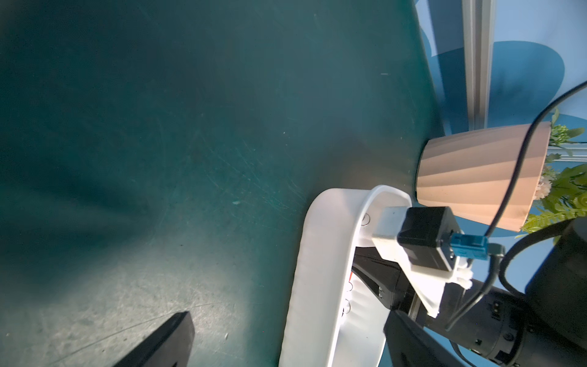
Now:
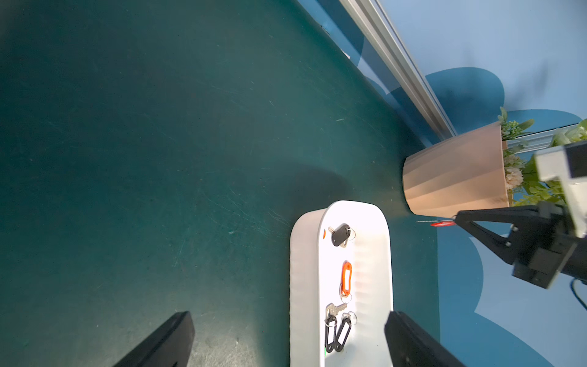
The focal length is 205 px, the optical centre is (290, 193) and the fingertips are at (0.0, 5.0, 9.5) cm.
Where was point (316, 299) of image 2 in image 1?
[335, 300]
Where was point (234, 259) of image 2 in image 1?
[235, 238]
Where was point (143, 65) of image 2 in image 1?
out of view
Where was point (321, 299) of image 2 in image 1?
[341, 300]
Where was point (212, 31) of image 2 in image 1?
out of view
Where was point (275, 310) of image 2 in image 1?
[274, 300]
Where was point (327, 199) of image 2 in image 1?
[351, 175]
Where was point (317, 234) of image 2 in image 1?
[353, 222]
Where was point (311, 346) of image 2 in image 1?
[315, 346]
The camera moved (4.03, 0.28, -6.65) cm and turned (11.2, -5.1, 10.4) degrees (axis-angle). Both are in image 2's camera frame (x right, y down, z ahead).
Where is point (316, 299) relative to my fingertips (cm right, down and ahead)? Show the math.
Match in image 1: (335, 300)
Lens distortion: small
Without the rotation = (335, 300) rotated by (-11.2, 5.1, -10.4) degrees = (388, 348)
Parallax in x = 388 − 316 = 72 px
Pixels from centre = 388 − 290 = 98 px
Depth = (focal length × move right − pixels from centre × move ahead) ÷ parallax = (205 × 4.03 − 98 × (-6.65)) ÷ 72 = (826.15 − (-651.7)) ÷ 72 = 1477.85 ÷ 72 = 20.5 cm
Right of the camera ≈ 2.6 cm
Down from the camera ≈ 10.0 cm
From the fingertips = (right, down, depth) − fingertips = (2.6, 10.0, 20.5) − (0.0, 5.0, 9.5) = (2.6, 5.0, 11.0) cm
Would the fingertips close on that exact spot? no
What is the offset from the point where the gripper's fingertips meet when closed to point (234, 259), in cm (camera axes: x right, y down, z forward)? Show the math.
Match in image 1: (235, 238)
Lens distortion: small
Without the rotation = (235, 238) rotated by (-11.2, 5.1, -10.4) degrees = (264, 289)
Parallax in x = 264 − 234 = 30 px
Pixels from centre = 264 − 290 = -26 px
Depth = (focal length × move right − pixels from centre × move ahead) ÷ parallax = (205 × 4.03 − (-26) × (-6.65)) ÷ 30 = (826.15 − 172.9) ÷ 30 = 653.25 ÷ 30 = 21.8 cm
Right of the camera ≈ -5.9 cm
Down from the camera ≈ 6.6 cm
From the fingertips = (right, down, depth) − fingertips = (-5.9, 6.6, 21.8) − (0.0, 5.0, 9.5) = (-5.9, 1.6, 12.3) cm
Would the fingertips close on that exact spot? no
